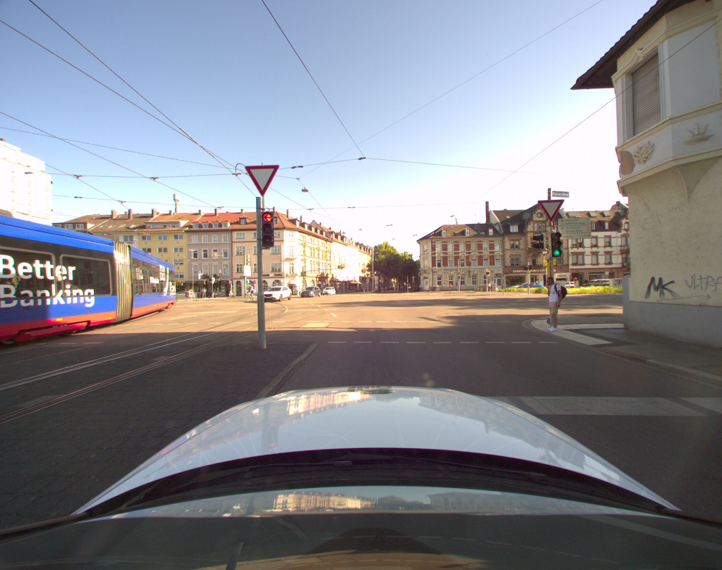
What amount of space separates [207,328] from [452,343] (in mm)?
8358

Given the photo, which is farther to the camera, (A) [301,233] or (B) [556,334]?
(A) [301,233]

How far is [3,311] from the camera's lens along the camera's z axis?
6410mm

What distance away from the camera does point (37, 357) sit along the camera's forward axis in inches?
231

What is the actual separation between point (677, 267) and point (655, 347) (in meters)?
2.12

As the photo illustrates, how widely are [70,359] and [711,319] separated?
1345 cm

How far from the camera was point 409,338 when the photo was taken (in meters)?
7.45

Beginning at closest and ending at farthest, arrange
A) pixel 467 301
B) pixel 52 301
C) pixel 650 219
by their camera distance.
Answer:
pixel 650 219, pixel 52 301, pixel 467 301

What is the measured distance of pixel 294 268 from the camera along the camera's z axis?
59111 mm

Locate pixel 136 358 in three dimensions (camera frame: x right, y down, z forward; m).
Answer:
(-4.77, 1.53, 5.60)

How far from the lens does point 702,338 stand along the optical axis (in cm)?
589

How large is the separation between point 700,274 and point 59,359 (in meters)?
13.7

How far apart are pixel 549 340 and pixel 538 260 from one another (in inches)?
2311

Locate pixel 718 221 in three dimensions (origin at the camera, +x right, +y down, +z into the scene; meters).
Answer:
(7.34, -1.28, 5.63)

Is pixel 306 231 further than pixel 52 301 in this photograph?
Yes

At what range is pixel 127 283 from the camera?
10728mm

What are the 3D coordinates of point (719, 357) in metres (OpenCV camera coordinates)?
(6.41, 1.32, 4.89)

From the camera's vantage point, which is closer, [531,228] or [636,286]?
[636,286]

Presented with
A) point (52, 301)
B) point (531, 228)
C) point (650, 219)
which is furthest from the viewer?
point (531, 228)

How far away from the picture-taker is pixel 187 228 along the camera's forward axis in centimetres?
5889

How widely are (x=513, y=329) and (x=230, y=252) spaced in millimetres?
60624

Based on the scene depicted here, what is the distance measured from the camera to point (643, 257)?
23.6ft

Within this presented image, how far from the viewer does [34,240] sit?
23.7 feet
